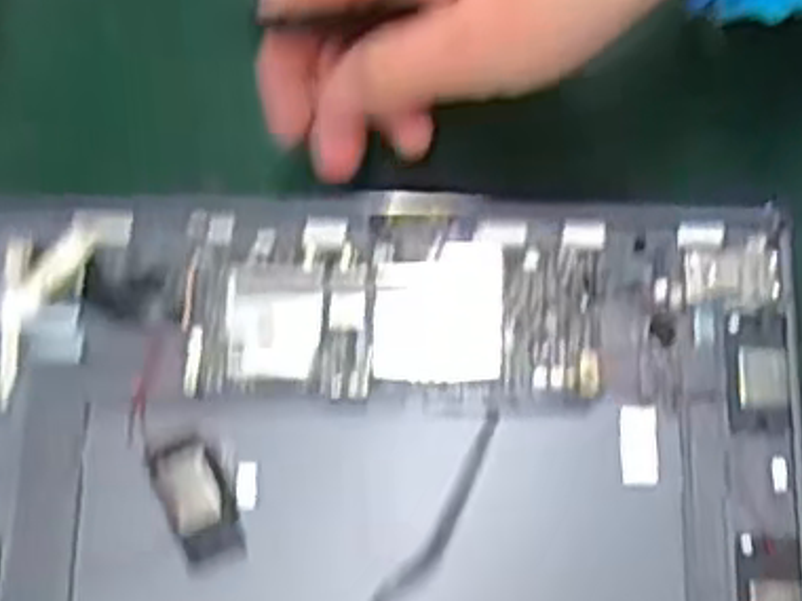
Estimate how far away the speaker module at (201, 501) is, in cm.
35.0
